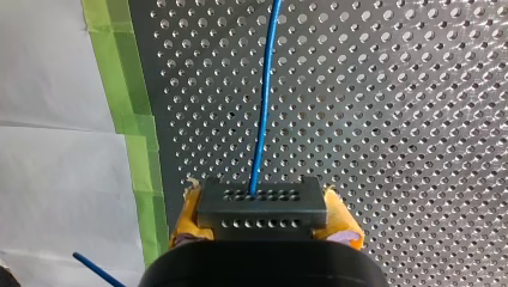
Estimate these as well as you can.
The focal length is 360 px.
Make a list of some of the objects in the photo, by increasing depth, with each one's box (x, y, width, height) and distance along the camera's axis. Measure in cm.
- green tape: [83, 0, 86, 265], 37.7 cm
- white paper sheet: [0, 0, 114, 132], 41.6 cm
- white paper sheet: [0, 127, 144, 159], 50.6 cm

